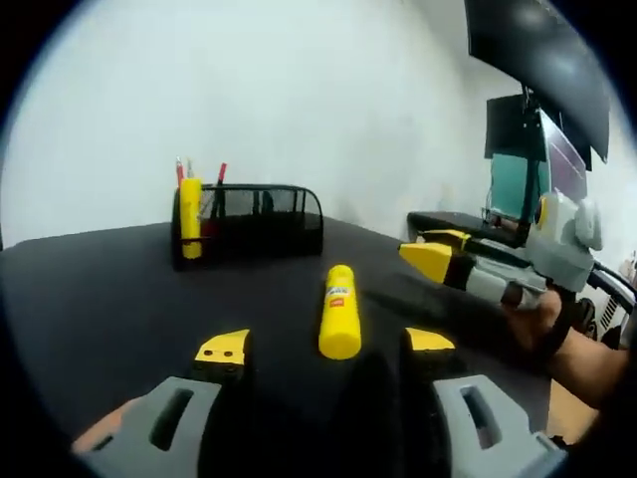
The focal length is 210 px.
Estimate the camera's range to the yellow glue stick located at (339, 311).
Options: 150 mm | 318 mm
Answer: 150 mm
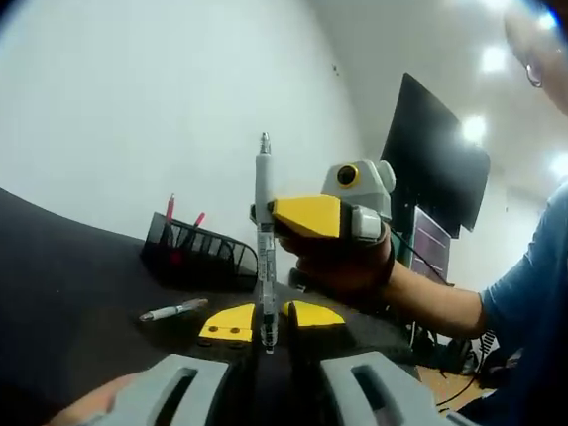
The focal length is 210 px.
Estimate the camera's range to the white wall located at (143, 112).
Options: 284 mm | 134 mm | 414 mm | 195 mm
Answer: 414 mm
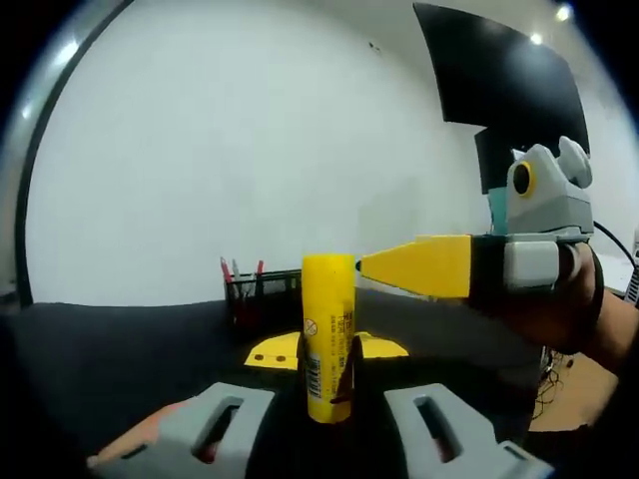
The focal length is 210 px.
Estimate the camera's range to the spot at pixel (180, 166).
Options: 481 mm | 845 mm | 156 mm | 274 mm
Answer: 481 mm
